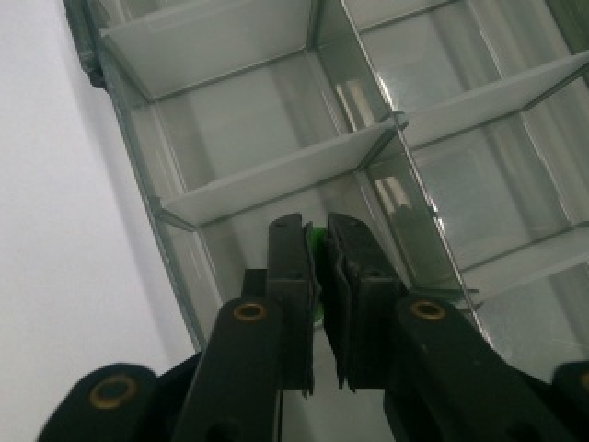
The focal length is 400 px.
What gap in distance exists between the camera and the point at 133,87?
12.6cm

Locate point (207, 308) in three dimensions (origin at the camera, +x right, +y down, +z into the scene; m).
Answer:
(-0.030, 0.030, 0.134)

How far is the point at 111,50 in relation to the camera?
10.6 cm

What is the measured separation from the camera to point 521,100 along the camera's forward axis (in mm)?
132

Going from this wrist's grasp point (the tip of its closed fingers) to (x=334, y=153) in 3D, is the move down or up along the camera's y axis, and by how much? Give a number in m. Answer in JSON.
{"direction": "up", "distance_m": 0.025}

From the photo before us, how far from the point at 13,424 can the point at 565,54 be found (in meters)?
0.233

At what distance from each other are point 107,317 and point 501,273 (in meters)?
0.123

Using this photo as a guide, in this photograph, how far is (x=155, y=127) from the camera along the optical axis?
141 millimetres

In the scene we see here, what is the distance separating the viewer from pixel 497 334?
0.138 metres

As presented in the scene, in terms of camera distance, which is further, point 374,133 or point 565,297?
point 565,297

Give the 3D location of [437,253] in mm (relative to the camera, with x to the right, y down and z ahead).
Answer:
(37, 8, 104)

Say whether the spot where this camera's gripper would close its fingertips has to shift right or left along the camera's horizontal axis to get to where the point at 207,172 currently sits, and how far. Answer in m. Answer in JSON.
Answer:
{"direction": "left", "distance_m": 0.035}

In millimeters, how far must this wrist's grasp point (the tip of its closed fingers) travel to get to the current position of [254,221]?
32

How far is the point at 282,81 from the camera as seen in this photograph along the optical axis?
0.477ft

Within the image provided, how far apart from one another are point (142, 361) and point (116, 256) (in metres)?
0.036

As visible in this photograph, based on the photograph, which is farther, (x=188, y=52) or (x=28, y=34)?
(x=28, y=34)

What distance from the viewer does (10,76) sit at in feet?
0.464

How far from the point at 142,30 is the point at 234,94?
44mm

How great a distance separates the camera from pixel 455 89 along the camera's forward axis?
0.149 m

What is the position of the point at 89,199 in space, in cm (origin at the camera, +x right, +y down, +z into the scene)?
(-7.2, -0.7, 13.7)

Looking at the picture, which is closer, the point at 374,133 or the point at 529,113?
the point at 374,133

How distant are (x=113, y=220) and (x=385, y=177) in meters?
0.093

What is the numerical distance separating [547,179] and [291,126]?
93mm

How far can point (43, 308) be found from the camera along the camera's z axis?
13.1 centimetres

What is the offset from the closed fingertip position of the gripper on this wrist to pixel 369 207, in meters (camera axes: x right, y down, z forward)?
(0.021, -0.011, 0.027)
